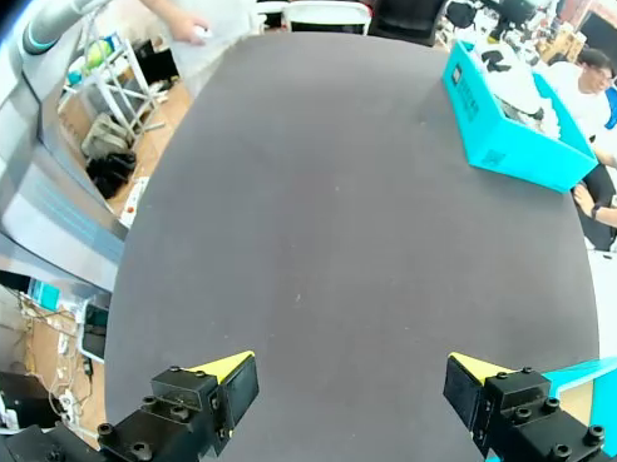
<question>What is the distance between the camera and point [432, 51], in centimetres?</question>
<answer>About 68.2cm from the camera.</answer>
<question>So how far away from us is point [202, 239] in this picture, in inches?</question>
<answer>Estimated at 16.0in.</answer>
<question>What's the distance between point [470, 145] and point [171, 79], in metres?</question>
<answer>Looks like 2.696m.</answer>
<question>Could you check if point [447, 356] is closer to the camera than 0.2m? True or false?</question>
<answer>false</answer>
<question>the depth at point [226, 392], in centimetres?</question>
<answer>Looks like 7.9cm.</answer>
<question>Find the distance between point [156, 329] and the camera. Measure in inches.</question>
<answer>Looks like 13.6in.</answer>
